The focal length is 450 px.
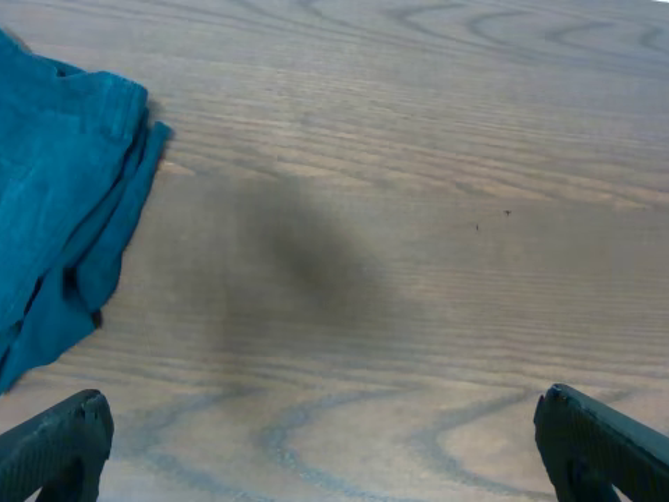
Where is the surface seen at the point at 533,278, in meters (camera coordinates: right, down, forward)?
(0.175, 0.024, 0.402)

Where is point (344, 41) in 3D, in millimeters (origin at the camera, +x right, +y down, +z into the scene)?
(11, -233, 503)

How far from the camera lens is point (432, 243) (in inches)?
15.85

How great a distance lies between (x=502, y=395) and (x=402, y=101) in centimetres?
30.1

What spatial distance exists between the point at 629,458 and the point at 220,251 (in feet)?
1.085

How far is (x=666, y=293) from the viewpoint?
1.370ft

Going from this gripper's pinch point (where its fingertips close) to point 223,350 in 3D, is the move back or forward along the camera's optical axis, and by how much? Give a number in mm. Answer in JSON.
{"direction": "forward", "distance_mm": 239}

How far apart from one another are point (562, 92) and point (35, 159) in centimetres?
53.3

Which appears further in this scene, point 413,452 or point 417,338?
point 417,338

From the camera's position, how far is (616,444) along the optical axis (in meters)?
0.072

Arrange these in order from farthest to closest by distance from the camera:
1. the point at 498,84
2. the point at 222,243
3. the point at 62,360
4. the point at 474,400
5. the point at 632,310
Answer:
the point at 498,84 > the point at 632,310 > the point at 222,243 > the point at 474,400 > the point at 62,360

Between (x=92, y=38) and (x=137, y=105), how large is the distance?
15.8cm

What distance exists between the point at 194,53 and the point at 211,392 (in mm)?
339

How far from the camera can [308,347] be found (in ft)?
1.130

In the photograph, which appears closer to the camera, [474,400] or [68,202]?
[68,202]

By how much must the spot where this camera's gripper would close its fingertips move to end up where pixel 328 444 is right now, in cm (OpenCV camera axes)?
(-0.2, 10.1, 22.1)

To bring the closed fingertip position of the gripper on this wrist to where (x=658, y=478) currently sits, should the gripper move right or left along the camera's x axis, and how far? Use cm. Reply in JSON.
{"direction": "right", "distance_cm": 4.9}

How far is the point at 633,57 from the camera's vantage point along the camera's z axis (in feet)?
1.864

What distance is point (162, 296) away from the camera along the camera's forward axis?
344 mm

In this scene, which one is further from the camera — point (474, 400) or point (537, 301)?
point (537, 301)

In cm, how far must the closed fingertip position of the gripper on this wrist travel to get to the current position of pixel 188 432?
24.8

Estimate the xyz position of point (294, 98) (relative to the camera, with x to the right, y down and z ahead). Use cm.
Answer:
(-4.0, -15.3, 45.4)

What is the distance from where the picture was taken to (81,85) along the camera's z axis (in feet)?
1.206

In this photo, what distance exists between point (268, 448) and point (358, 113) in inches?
12.56

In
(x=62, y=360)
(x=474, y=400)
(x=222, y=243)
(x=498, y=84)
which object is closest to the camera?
(x=62, y=360)

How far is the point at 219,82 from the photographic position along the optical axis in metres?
0.449

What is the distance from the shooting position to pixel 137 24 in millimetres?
468
